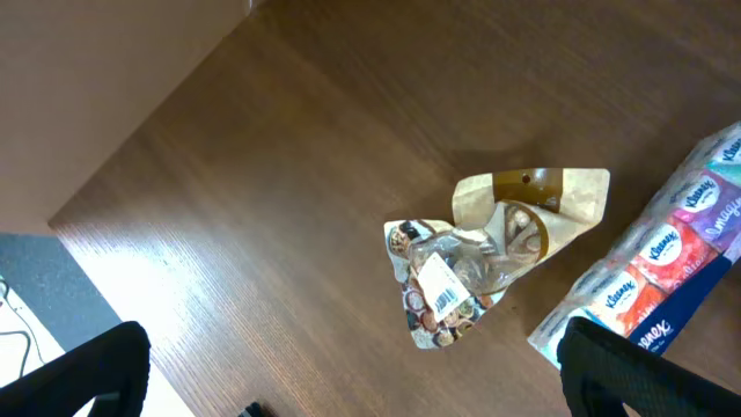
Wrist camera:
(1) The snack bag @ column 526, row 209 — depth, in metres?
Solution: approximately 0.350 metres
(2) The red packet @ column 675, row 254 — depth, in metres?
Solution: approximately 0.311 metres
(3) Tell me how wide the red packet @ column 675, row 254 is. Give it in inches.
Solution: approximately 2.1 inches
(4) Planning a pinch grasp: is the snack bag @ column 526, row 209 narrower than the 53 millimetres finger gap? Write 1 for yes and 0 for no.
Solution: 0
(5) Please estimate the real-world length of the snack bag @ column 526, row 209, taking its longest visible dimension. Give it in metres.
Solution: approximately 0.205 metres
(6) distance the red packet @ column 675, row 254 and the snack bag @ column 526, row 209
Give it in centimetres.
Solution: approximately 12.3 centimetres
